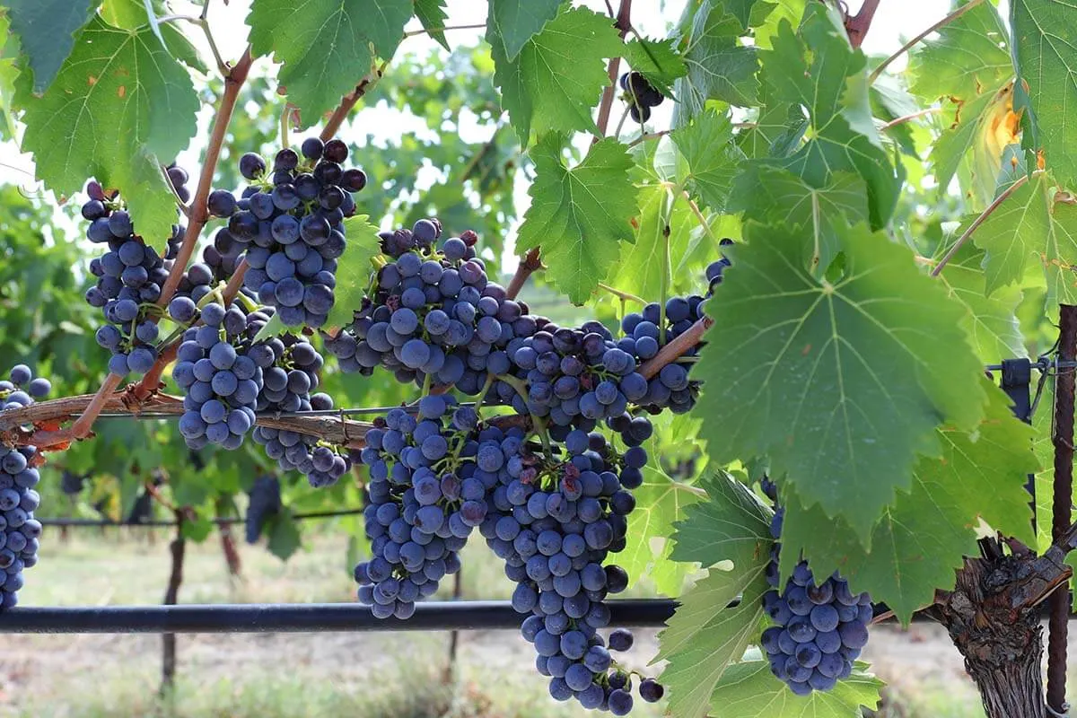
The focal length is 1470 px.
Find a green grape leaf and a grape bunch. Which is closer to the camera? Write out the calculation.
Green grape leaf: pixel (836, 368), depth ≈ 87.8 cm
Grape bunch: pixel (420, 501), depth ≈ 103.9 cm
Depths: 87.8 < 103.9
Closer: green grape leaf
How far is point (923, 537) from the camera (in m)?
0.962
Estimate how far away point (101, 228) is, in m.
1.189
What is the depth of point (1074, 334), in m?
1.107
